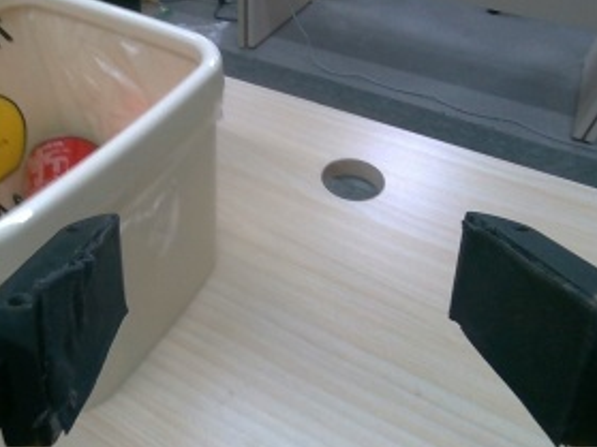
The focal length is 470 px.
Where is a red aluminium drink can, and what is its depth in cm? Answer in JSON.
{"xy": [54, 157], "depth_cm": 30.2}
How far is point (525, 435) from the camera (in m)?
0.238
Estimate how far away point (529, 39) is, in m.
1.852
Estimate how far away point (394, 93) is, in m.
1.587
